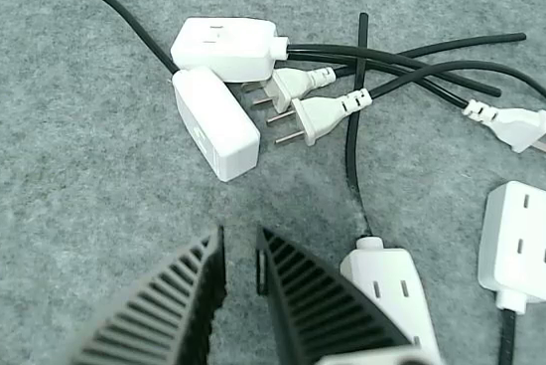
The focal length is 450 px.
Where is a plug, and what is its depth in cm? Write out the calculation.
Position in the image: (517, 126)
Edge pixels: (512, 149), (518, 108)
Apparent size = √((518 − 512)² + (149 − 108)²) = 41 px
Physical size ≈ 2.2 cm
Distance = focal length × physical size / apparent size = 450 × 2.2 / 41 = 24.1 cm
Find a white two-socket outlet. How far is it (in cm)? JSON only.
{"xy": [385, 275], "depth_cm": 18.2}
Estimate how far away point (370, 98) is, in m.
0.226
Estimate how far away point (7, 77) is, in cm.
22.6
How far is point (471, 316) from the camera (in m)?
0.199
